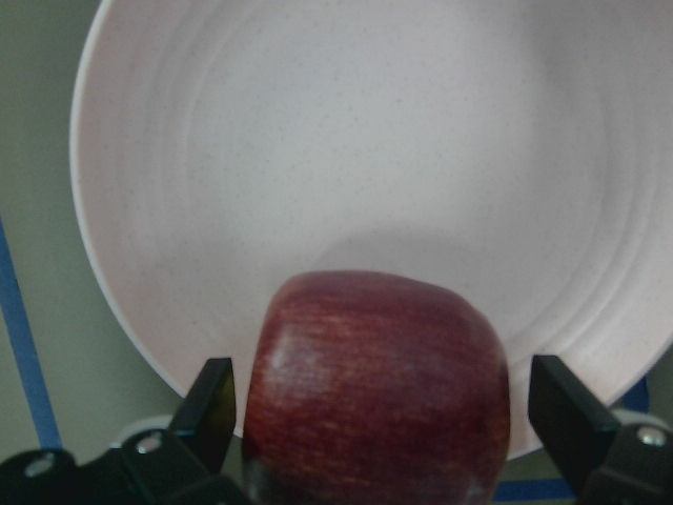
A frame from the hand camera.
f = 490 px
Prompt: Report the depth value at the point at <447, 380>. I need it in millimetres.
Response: Around 118 millimetres.

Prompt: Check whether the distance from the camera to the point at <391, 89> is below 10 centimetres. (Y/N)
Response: N.

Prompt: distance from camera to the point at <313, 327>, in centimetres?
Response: Around 12.2 centimetres.

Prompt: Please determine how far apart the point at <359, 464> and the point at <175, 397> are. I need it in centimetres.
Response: Around 11.4 centimetres.

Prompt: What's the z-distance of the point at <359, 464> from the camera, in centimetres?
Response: Around 11.4 centimetres.

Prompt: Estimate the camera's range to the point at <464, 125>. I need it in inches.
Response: Around 6.5 inches.

